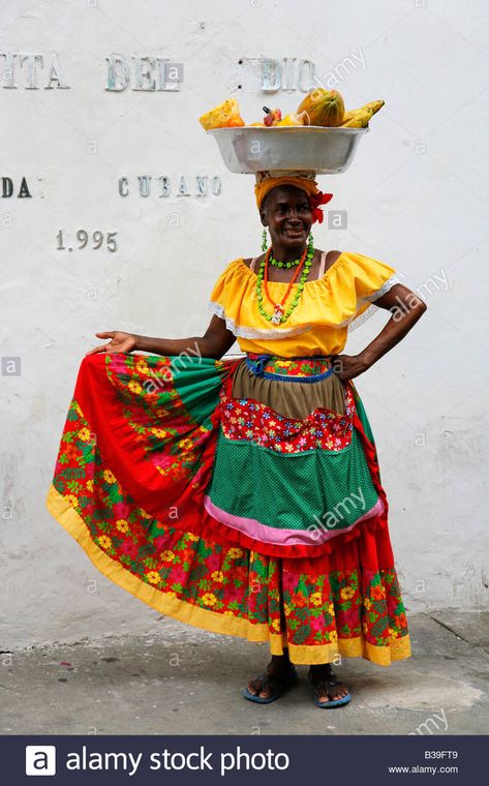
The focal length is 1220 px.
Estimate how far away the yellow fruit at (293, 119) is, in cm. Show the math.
Edge pixels: (278, 123), (308, 121)
Physical span: about 10.6 cm
Apparent span = sqrt((308 - 278)^2 + (123 - 121)^2) = 30 px
Distance from the camera = focal length * physical span / apparent span = 1220 * 10.6 / 30 = 431.1 cm
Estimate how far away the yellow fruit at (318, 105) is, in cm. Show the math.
Edge pixels: (296, 111), (345, 111)
Physical span: about 16.9 cm
Apparent span = 345 - 296 = 49 px
Distance from the camera = focal length * physical span / apparent span = 1220 * 16.9 / 49 = 420.8 cm
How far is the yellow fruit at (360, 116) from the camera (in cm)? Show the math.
Edge pixels: (342, 122), (383, 106)
Physical span: about 16.1 cm
Apparent span = sqrt((383 - 342)^2 + (122 - 106)^2) = 44 px
Distance from the camera = focal length * physical span / apparent span = 1220 * 16.1 / 44 = 446.4 cm
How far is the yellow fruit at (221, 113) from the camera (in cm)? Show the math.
Edge pixels: (200, 125), (239, 110)
Physical span: about 15.2 cm
Apparent span = sqrt((239 - 200)^2 + (125 - 110)^2) = 42 px
Distance from the camera = focal length * physical span / apparent span = 1220 * 15.2 / 42 = 441.5 cm
